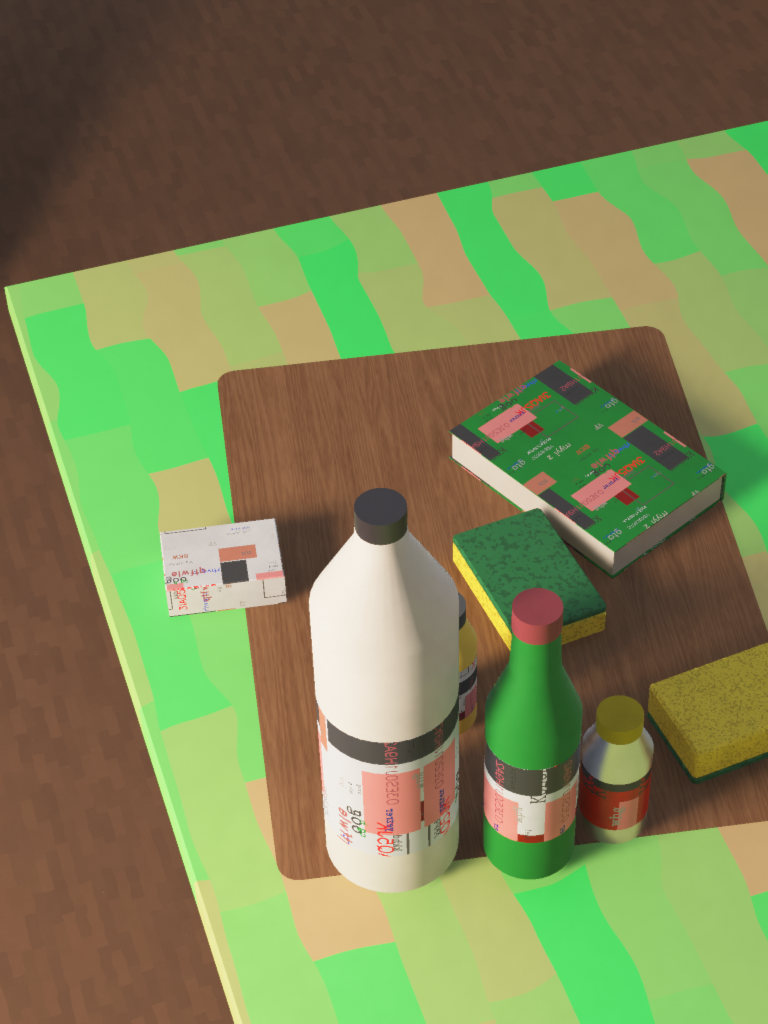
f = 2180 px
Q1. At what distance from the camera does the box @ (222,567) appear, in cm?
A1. 158

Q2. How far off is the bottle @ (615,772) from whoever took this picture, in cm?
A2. 139

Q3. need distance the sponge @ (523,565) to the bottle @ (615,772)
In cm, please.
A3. 24

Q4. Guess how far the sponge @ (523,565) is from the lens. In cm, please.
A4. 158

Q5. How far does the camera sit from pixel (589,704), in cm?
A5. 152

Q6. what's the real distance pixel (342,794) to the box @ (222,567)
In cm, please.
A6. 28

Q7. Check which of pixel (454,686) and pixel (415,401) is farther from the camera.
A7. pixel (415,401)

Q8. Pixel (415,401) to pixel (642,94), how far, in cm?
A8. 203

